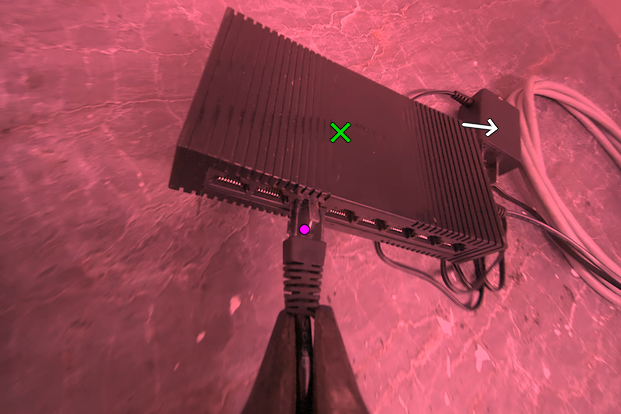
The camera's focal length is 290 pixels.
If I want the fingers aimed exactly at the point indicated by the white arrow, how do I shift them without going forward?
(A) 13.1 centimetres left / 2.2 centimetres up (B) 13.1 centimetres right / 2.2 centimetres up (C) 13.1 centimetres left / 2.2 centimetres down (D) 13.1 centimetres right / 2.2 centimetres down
B
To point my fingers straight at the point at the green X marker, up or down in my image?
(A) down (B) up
B
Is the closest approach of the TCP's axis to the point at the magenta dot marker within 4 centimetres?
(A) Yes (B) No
A
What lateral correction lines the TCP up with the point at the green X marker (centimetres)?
1.6 centimetres right
